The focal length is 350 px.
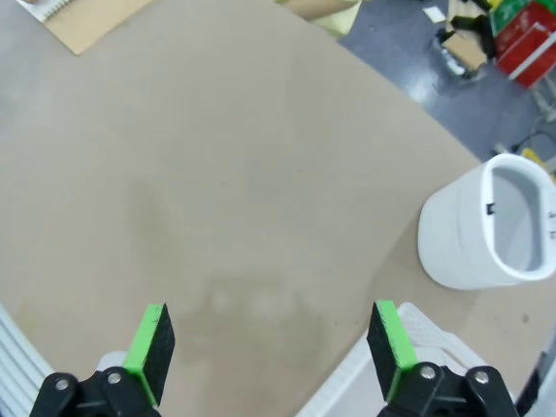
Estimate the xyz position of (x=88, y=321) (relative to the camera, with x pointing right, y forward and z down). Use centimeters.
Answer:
(-21.9, 35.3, 13.0)

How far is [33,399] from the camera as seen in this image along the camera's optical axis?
1.391ft

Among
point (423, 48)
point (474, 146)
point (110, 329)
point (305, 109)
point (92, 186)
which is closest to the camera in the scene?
point (110, 329)

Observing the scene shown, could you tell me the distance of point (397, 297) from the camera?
0.40 metres

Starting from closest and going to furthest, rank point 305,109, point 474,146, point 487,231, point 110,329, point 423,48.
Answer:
point 487,231
point 110,329
point 305,109
point 474,146
point 423,48

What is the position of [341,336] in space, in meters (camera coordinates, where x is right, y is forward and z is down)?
(0.073, 0.383, 0.147)

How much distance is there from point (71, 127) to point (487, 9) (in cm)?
264.8

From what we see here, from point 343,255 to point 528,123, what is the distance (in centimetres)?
198.7

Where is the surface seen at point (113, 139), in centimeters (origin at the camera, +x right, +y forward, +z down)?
(-21.0, 41.1, -8.9)

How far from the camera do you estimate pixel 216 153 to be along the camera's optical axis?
422mm

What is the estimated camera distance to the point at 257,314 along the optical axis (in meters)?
0.38

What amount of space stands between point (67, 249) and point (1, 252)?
4.24 inches

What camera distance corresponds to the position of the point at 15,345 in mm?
442

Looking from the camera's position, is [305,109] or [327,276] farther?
[305,109]

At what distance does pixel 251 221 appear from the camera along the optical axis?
40.6 centimetres

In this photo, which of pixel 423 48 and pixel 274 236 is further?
pixel 423 48

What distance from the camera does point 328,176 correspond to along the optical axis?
43.1 centimetres

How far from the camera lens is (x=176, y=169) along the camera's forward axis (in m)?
0.41

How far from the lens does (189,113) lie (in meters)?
0.43

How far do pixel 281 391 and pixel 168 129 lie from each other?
1.123 feet

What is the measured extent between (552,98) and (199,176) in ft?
8.05

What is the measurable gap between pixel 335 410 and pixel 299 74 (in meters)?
0.43

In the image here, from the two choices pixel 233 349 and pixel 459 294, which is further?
pixel 459 294
